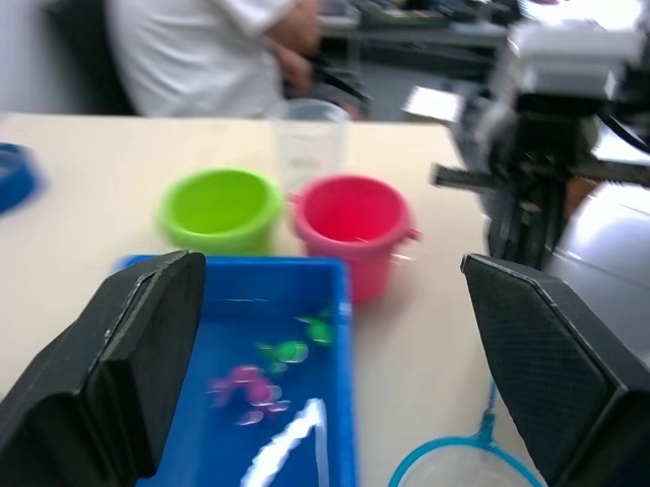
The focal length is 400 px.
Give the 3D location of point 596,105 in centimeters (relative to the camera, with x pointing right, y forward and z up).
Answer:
(13.8, 19.8, 6.9)

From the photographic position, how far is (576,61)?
0.191 m

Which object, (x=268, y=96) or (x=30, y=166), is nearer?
(x=30, y=166)

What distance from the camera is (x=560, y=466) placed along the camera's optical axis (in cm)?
6.7

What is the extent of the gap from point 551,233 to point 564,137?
0.178 ft

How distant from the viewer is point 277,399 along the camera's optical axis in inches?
12.77

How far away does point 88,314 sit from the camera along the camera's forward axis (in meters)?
0.064

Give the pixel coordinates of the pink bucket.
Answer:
[352, 222]

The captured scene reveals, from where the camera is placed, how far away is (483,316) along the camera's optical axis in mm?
93

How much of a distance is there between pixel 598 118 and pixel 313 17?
0.886 meters

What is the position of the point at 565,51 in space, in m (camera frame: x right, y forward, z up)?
(0.118, 0.190, 0.092)

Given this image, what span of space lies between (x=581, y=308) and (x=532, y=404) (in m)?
0.021

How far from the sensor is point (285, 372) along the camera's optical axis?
34.2 centimetres

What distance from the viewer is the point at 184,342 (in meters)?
0.083

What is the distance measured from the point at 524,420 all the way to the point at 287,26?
3.248 ft

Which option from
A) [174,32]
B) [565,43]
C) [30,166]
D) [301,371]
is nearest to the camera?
[565,43]

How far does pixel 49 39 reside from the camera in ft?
2.829

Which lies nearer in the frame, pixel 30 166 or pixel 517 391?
pixel 517 391
